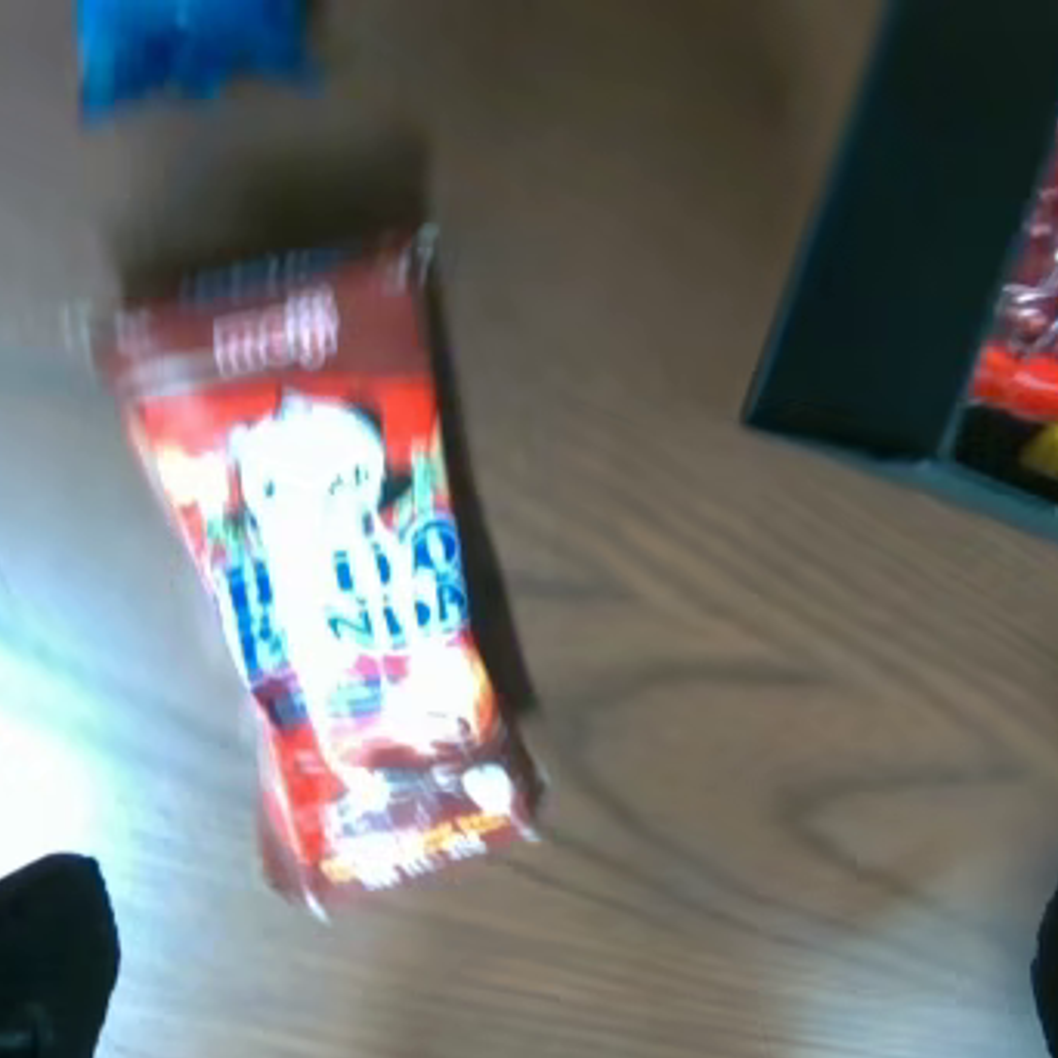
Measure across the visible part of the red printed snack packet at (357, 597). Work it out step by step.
Actual size: about 14.8 cm
Opposite edges: (249, 264), (445, 864)
Size in pixels = sqrt((445 - 249)^2 + (864 - 264)^2) = 631 px
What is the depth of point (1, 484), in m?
0.23
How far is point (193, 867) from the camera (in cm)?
27.0
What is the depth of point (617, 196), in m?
0.27
